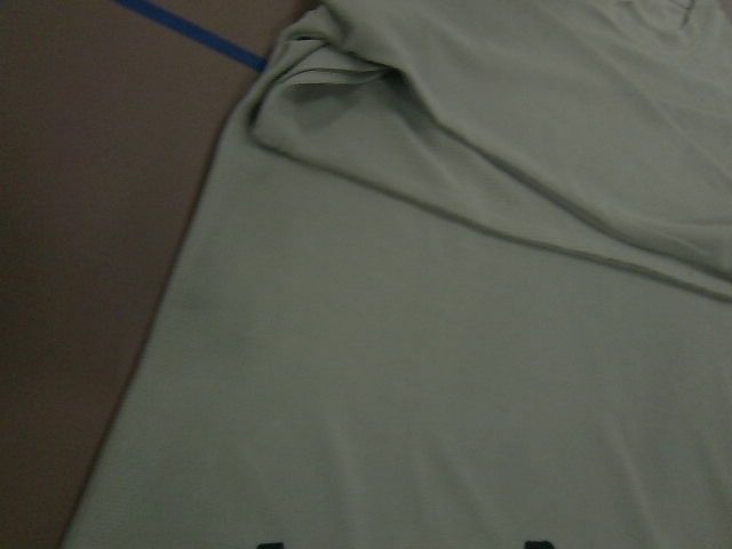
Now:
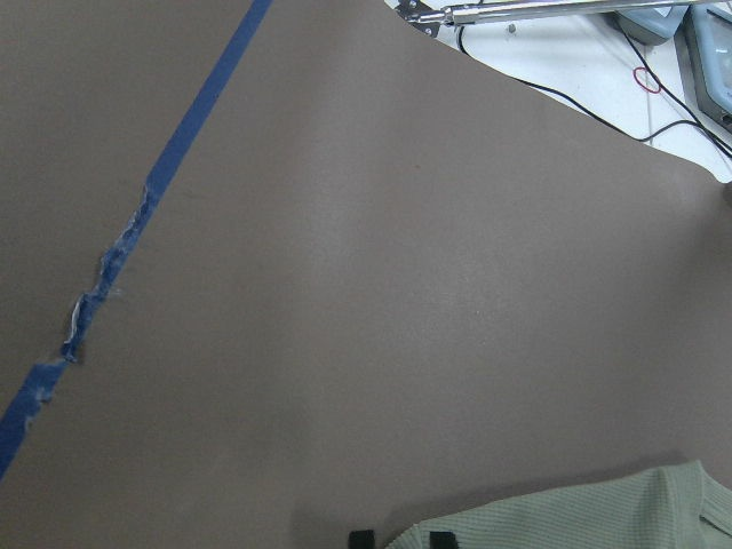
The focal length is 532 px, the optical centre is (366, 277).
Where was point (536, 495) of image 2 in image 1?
out of view
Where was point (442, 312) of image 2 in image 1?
out of view
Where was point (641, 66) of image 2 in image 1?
out of view
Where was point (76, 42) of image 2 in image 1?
out of view
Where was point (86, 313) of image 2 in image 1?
out of view
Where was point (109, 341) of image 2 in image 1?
out of view
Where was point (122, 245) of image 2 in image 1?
out of view
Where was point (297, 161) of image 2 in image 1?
out of view
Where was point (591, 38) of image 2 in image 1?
out of view
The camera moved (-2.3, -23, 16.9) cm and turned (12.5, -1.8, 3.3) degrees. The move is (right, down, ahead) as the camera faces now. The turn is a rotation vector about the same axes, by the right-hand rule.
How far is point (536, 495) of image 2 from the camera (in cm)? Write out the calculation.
Match in image 1: out of view, so can't triangulate
Estimated depth ~ 24.3 cm
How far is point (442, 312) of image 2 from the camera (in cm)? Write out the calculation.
Match in image 1: out of view, so can't triangulate
Estimated depth ~ 27.1 cm
